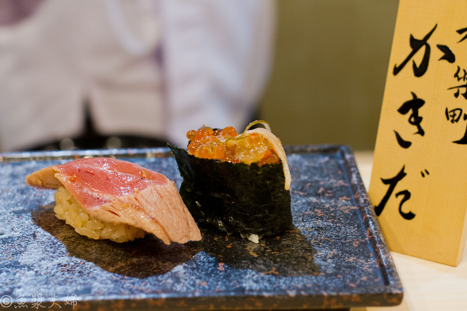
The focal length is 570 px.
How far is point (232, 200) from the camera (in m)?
0.226
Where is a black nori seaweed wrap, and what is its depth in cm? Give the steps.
Location: (234, 194)
Endpoints: (180, 173), (291, 215)
Size in pixels = sqrt((291 - 180)^2 + (215 - 173)^2) = 119 px
True size ≈ 4.7 cm
Distance from the camera = focal length * true size / size in pixels = 570 * 4.7 / 119 = 22.5 cm
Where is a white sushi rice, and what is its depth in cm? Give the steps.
Location: (90, 222)
Endpoints: (55, 203), (143, 237)
Size in pixels = sqrt((143 - 55)^2 + (237 - 203)^2) = 94 px
True size ≈ 3.8 cm
Distance from the camera = focal length * true size / size in pixels = 570 * 3.8 / 94 = 23.0 cm
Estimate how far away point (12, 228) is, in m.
0.236
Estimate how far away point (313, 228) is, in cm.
23.3
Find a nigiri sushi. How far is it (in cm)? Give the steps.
Location: (116, 201)
Endpoints: (28, 175), (195, 223)
Size in pixels = sqrt((195 - 28)^2 + (223 - 175)^2) = 174 px
True size ≈ 6.8 cm
Distance from the camera = focal length * true size / size in pixels = 570 * 6.8 / 174 = 22.3 cm
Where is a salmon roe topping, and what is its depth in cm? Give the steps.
Location: (231, 146)
Endpoints: (187, 137), (276, 153)
Size in pixels = sqrt((276 - 187)^2 + (153 - 137)^2) = 90 px
True size ≈ 3.5 cm
Distance from the camera = focal length * true size / size in pixels = 570 * 3.5 / 90 = 22.2 cm
